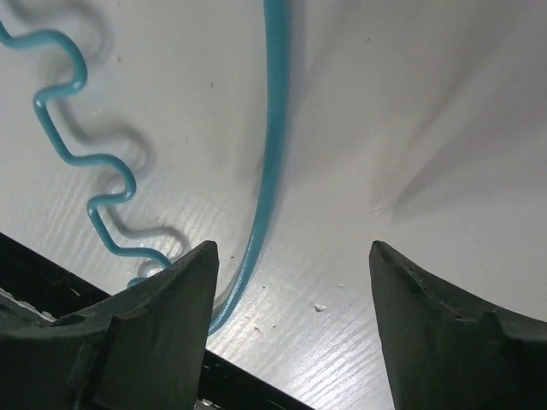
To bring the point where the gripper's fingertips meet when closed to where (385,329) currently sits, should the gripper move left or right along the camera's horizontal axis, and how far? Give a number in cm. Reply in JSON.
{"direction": "right", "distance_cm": 2.9}

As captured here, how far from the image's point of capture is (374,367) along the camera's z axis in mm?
201

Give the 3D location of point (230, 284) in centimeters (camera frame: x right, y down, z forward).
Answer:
(-2.2, 4.0, 19.0)

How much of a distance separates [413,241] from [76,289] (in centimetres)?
18.5

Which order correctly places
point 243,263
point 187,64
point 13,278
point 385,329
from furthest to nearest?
1. point 13,278
2. point 243,263
3. point 187,64
4. point 385,329

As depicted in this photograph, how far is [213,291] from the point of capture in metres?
0.140

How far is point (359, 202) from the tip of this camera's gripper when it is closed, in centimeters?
3.4

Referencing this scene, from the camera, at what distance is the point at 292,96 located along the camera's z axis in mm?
140

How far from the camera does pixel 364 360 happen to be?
0.199 meters

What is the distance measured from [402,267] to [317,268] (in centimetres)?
7.1

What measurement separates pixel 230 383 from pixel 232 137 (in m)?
0.161

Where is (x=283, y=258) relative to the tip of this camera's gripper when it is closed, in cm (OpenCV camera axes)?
(-0.4, 0.9, 2.7)

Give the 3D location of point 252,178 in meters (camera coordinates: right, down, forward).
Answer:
(-0.009, -0.011, 0.160)

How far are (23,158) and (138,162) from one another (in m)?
0.057

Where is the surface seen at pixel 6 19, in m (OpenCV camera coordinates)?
(-0.102, -0.071, 0.147)

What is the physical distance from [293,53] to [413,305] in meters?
0.094

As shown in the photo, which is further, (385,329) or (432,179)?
(432,179)

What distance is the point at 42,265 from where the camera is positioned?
0.211m

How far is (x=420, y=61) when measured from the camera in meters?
0.125

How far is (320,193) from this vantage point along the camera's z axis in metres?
0.157

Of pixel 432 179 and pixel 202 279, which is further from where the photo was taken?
pixel 432 179

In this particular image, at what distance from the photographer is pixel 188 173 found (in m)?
0.164

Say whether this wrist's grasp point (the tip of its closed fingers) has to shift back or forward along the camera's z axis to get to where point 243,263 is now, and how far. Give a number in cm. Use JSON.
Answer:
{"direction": "forward", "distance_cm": 3.3}

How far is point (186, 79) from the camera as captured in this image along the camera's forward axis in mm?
144

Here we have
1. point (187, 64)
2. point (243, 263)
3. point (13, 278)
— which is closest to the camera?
point (187, 64)

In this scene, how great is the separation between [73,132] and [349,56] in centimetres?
12.2
